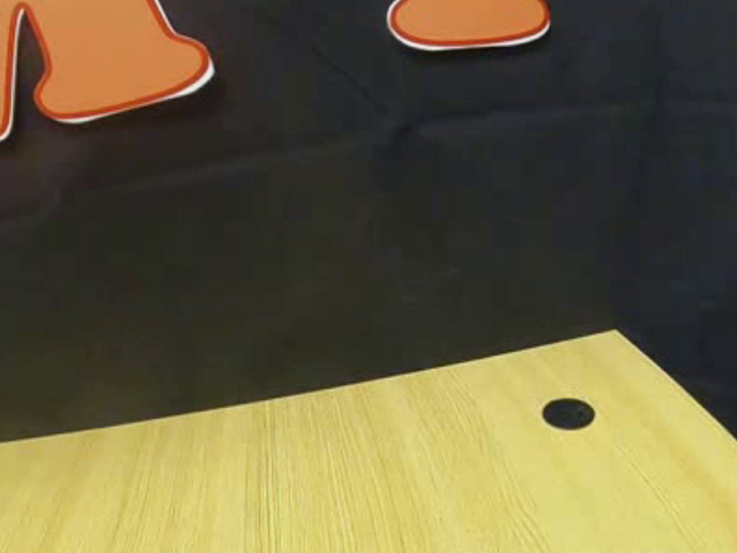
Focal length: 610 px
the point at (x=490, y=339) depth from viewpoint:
66.5 centimeters
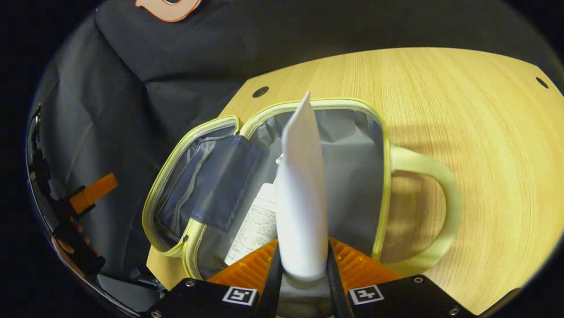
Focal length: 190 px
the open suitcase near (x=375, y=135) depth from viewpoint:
20.9 centimeters
